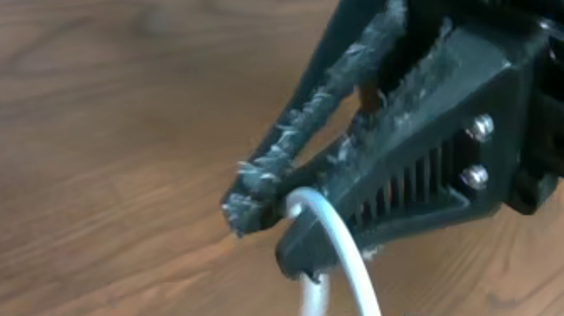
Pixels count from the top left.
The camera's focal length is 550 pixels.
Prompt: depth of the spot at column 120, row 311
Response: 44.2 centimetres

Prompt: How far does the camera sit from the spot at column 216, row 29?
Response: 64.2 centimetres

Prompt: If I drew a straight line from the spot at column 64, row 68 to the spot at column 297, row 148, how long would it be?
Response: 44.7 centimetres

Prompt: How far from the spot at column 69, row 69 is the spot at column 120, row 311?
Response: 23.4 centimetres

